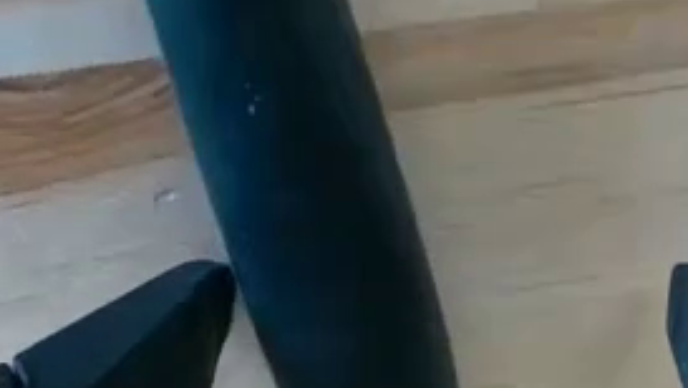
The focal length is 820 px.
the dark spoon at (283, 127) camera range ... 9.1 cm
dist the spot at (462, 228) to the dark spoon at (283, 127) ... 3.6 cm
depth of the spot at (462, 228) ... 11.6 cm
the spot at (497, 376)/the spot at (500, 39) closer to camera ... The spot at (500, 39)
the spot at (434, 66) depth value ... 10.6 cm
